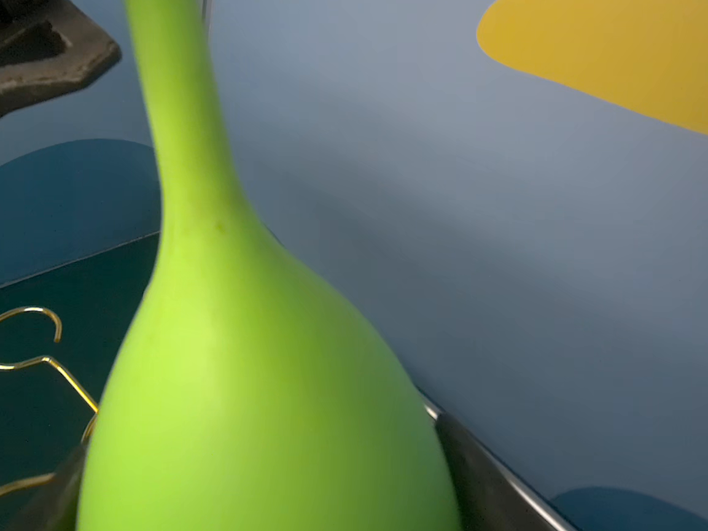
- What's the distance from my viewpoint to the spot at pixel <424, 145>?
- 54.6 centimeters
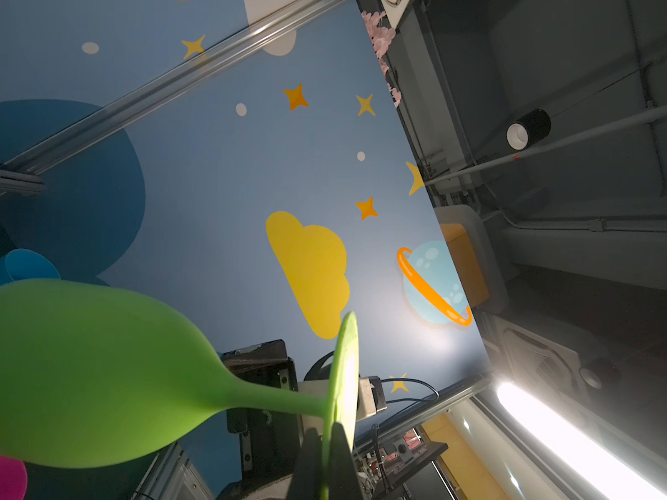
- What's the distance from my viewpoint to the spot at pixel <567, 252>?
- 229.8 centimeters
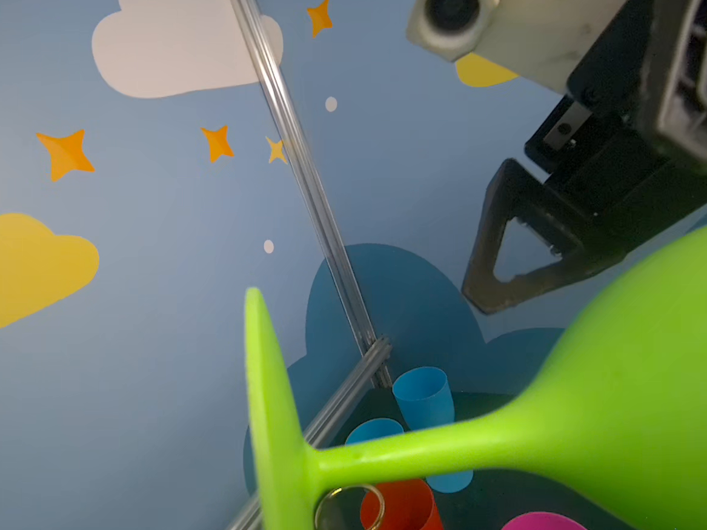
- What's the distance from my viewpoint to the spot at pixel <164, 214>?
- 59.7 centimeters
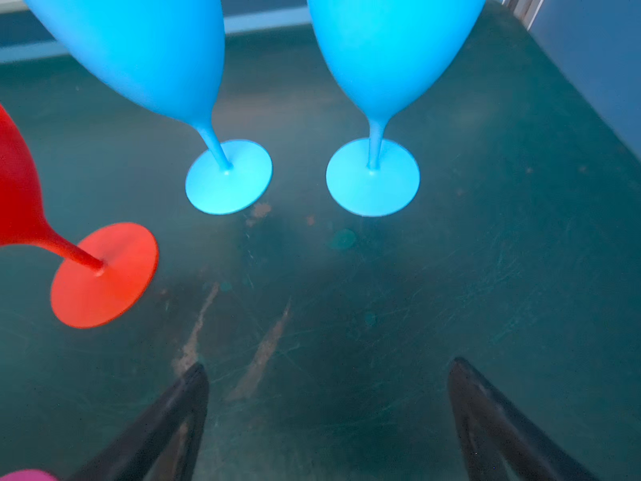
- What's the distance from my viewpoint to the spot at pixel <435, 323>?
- 16.6 centimeters
